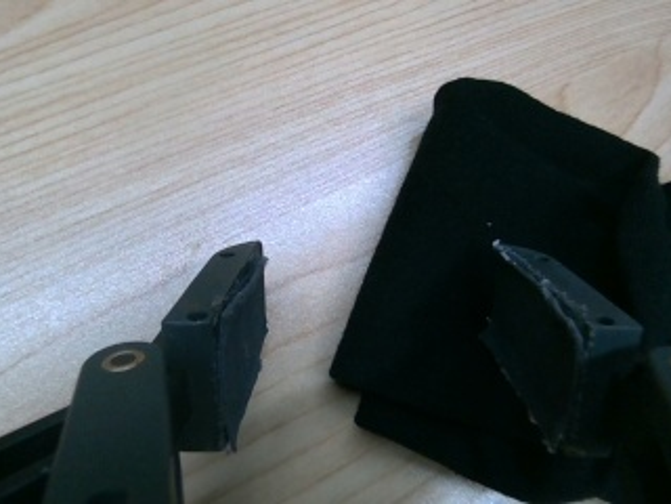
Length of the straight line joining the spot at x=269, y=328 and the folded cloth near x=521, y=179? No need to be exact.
About 75 millimetres.
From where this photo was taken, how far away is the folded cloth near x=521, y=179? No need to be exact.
About 119 millimetres.
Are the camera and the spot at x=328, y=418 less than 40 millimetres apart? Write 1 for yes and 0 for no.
0
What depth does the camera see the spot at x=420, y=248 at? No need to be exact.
About 103 millimetres.
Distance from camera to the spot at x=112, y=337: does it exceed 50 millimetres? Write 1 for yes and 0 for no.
1
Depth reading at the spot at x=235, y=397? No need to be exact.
About 75 millimetres.
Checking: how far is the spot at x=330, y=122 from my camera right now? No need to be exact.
About 132 millimetres.
